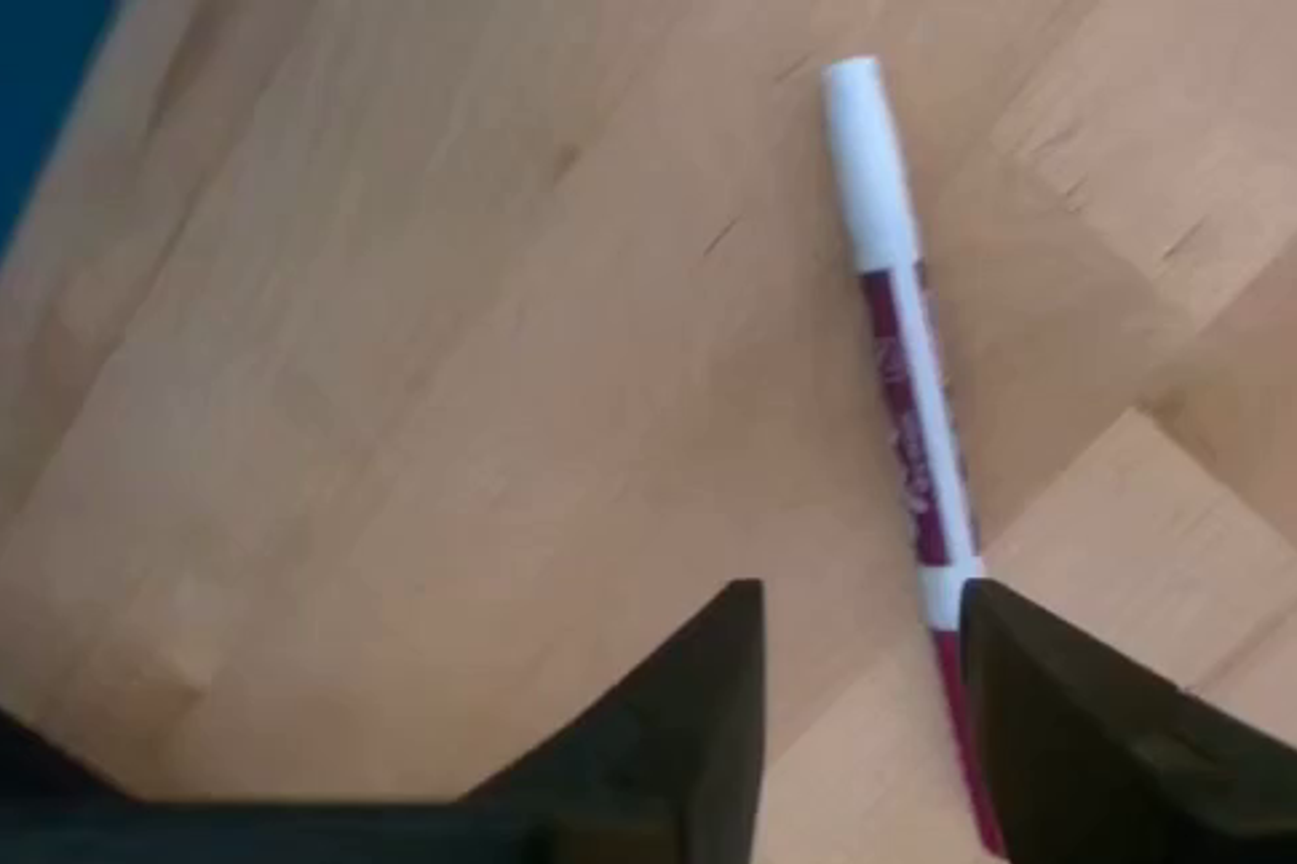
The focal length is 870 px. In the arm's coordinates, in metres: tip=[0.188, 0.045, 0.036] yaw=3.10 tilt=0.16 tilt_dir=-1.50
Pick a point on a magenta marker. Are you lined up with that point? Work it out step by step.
Magenta marker: at (902, 429)
Going straight down, the gripper lands at: (836, 531)
Gap right in the image ≈ 0.010 m
Gap up in the image ≈ 0.019 m
Image right, in the arm's axes = (cos(yaw), sin(yaw)) = (cos(3.10), sin(3.10)) = (-0.999, 0.042)
Image up, in the arm's axes = (-sin(yaw), cos(yaw)) = (-0.042, -0.999)
Move = gap right * image right + gap up * image up = 0.010 * (-0.999, 0.042) + 0.019 * (-0.042, -0.999) = (-0.011, -0.019) m
Target = tip + move = (0.188, 0.045) + (-0.011, -0.019) = (0.177, 0.026) m
Distance to move = sqrt((-0.011)^2 + (-0.019)^2) = 0.022 m
Lined up (within 0.02 m)? 0.022 >= 0.02, so no
